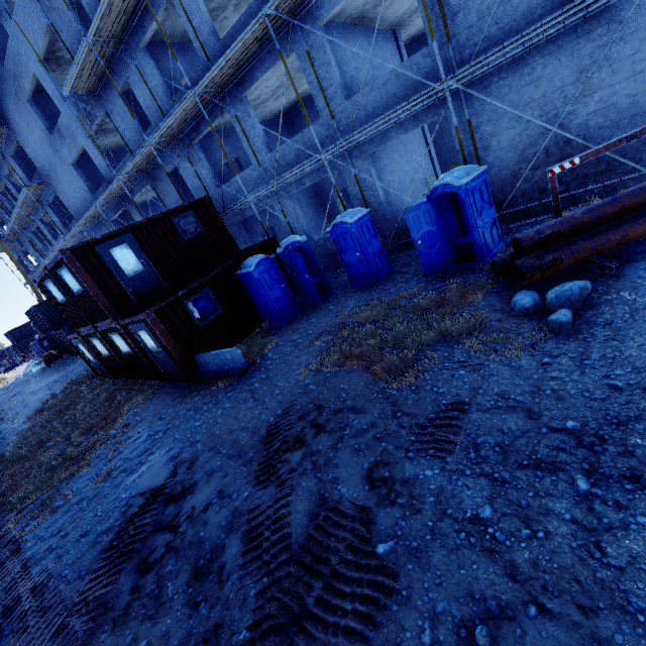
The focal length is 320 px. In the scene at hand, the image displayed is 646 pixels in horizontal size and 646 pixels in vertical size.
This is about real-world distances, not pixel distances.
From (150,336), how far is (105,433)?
10.3 ft

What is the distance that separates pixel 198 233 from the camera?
43.8 ft

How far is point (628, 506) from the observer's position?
295 cm

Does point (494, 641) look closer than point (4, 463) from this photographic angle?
Yes

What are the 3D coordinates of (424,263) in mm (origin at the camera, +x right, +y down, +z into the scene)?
(2800, -1630, 8914)

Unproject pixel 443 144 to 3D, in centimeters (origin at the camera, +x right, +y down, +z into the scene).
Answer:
(766, -1132, 2052)

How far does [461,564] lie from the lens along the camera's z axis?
10.1 feet

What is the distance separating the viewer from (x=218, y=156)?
662 inches

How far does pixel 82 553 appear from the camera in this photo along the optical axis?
18.4ft

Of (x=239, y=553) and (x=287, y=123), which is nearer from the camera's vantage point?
(x=239, y=553)

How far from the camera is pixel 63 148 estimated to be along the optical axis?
21125 millimetres

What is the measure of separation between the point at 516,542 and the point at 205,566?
4.01 m

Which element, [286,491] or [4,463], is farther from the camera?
[4,463]

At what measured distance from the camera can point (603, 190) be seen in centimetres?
883

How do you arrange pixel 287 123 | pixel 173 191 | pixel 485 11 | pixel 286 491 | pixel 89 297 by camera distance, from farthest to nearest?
1. pixel 287 123
2. pixel 173 191
3. pixel 89 297
4. pixel 485 11
5. pixel 286 491

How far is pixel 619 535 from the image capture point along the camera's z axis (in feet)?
9.12

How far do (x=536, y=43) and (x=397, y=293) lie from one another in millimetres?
6789

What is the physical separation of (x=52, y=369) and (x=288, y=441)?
105 ft

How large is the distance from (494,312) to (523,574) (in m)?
4.61

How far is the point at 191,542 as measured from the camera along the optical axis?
491 centimetres

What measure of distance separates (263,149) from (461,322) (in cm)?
1147

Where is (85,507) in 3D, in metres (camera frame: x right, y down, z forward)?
(-4.98, 3.86, 6.77)

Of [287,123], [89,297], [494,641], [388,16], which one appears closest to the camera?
[494,641]
